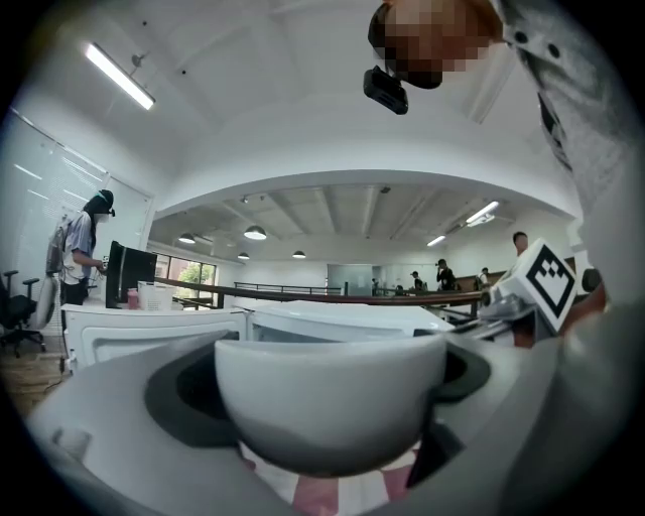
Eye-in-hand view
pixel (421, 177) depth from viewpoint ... 126.8 centimeters
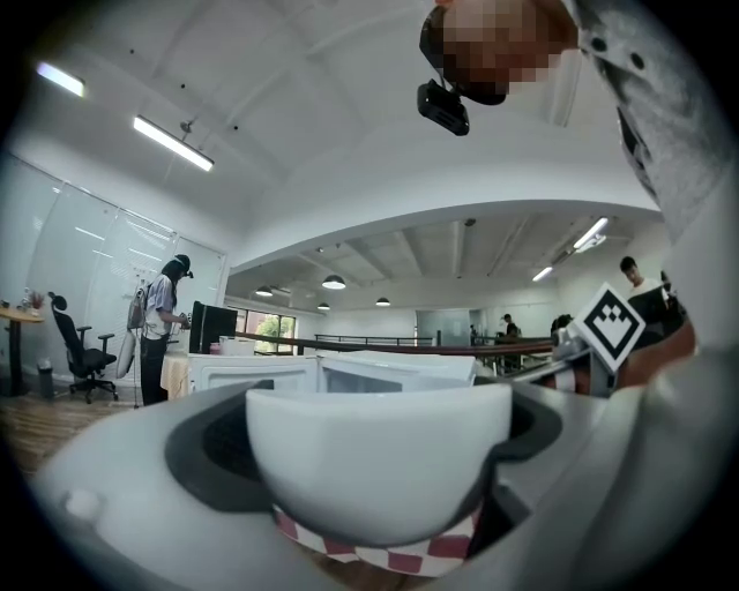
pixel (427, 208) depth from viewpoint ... 141.1 centimeters
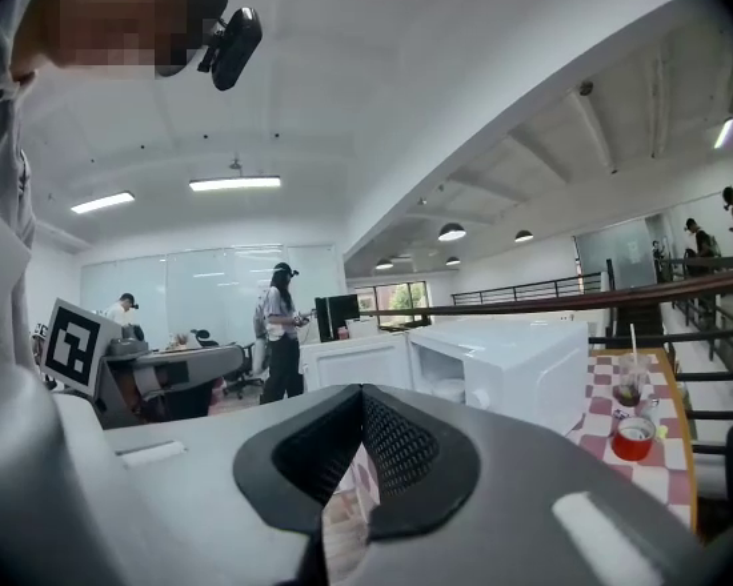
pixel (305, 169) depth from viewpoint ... 305.6 centimeters
